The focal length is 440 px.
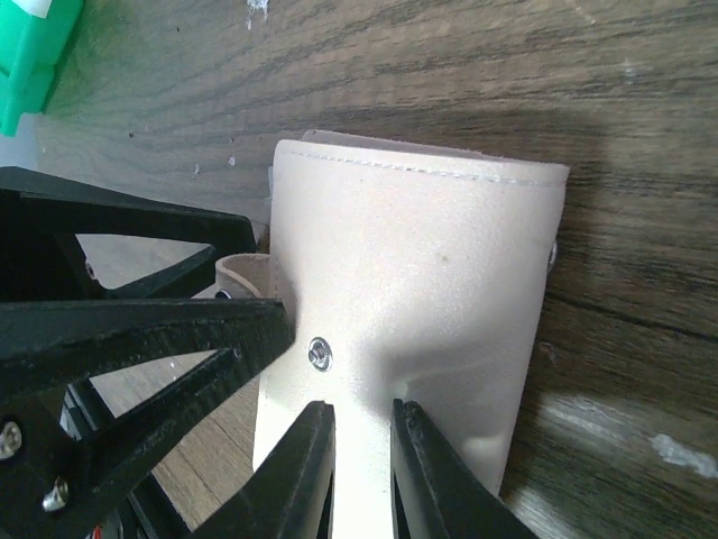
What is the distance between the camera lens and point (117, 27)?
0.257 metres

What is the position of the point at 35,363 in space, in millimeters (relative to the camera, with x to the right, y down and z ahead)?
(-60, 18, 81)

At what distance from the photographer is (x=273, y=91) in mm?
145

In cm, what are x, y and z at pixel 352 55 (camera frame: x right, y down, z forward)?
(-0.1, -5.7, 11.7)

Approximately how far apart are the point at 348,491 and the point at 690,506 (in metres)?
0.071

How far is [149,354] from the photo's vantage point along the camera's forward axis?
97 mm

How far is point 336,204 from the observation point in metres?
0.100

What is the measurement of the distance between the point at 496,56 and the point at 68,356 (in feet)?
0.339

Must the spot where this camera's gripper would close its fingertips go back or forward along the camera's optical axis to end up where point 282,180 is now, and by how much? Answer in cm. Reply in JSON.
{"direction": "forward", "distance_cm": 1.9}

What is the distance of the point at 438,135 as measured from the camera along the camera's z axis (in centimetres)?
9.9

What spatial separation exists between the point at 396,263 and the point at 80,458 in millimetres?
91

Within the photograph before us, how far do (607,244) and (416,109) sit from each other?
52mm

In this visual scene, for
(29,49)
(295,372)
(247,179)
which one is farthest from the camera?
(29,49)

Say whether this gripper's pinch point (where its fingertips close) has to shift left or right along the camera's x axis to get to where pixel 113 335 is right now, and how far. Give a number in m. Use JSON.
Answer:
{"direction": "left", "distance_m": 0.052}

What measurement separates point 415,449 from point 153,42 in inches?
9.22

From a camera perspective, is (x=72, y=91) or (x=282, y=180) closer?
(x=282, y=180)

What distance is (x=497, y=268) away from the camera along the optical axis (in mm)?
76

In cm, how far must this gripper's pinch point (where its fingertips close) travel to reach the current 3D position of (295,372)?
3.2

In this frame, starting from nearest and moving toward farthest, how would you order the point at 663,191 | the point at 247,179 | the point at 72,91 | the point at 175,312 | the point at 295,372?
1. the point at 663,191
2. the point at 175,312
3. the point at 295,372
4. the point at 247,179
5. the point at 72,91

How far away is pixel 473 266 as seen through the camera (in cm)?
7.8

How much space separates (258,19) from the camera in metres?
0.148

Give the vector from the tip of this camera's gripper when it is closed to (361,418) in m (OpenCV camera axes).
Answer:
(0.000, 0.001, 0.008)

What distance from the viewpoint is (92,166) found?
0.326m

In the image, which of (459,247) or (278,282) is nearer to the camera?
(459,247)

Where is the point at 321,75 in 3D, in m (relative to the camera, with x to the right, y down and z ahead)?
(-0.010, -0.056, 0.127)

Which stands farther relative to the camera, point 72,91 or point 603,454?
point 72,91
